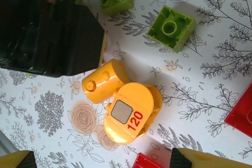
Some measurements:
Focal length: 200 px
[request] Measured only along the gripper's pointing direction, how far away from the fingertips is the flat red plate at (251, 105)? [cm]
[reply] 6.1cm.
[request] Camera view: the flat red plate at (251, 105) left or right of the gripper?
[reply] I'm going with right.
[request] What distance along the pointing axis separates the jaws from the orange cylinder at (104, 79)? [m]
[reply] 0.122m more.
